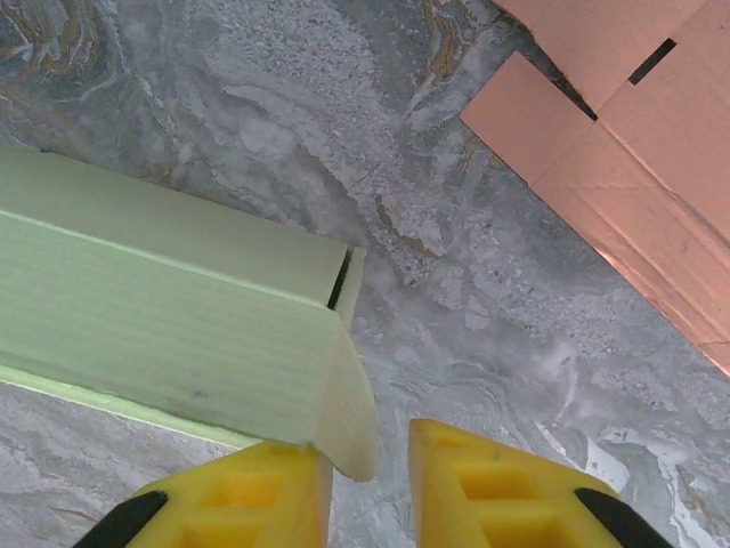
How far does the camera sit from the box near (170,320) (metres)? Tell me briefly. It's 0.091 m away.
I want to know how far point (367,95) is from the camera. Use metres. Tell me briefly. 0.191 m, roughly.
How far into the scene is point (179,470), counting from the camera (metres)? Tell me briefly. Roughly 0.231 m.
